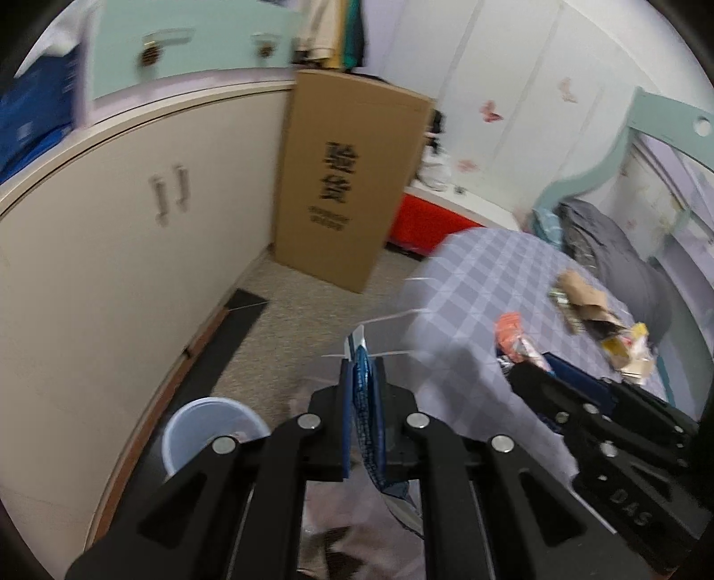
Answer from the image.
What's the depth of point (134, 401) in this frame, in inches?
20.4 inches
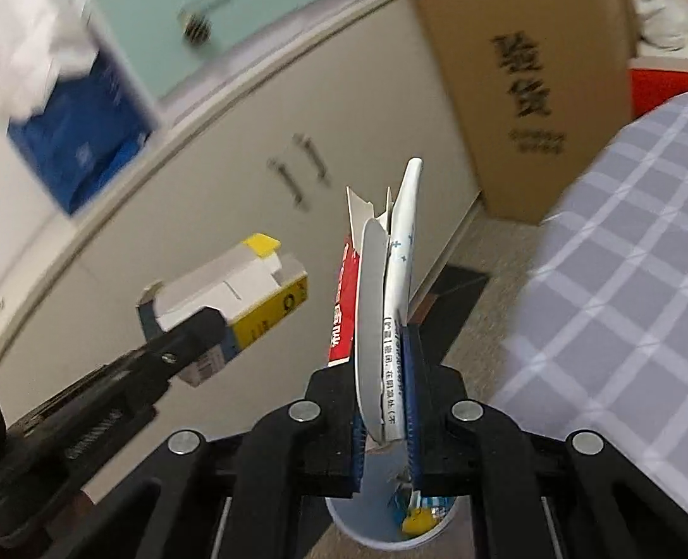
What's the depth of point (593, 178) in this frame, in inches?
7.8 inches
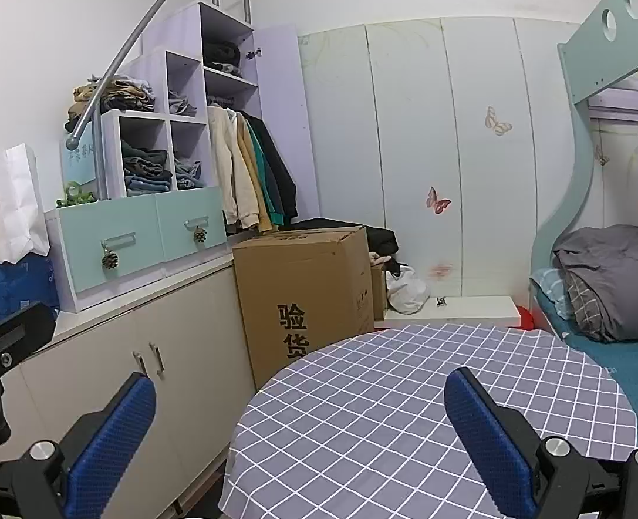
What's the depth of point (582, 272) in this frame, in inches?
44.0 inches
